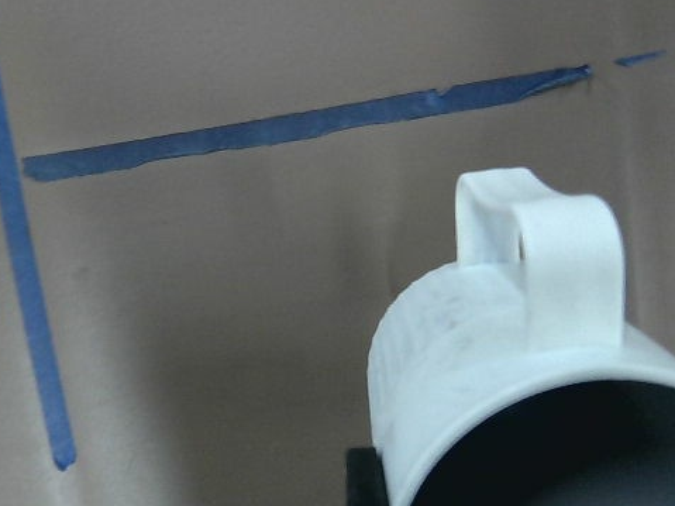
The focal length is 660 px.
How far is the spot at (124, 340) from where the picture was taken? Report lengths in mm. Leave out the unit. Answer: 266
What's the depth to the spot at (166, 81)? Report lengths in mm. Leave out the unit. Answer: 255
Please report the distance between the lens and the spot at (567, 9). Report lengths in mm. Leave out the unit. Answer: 256
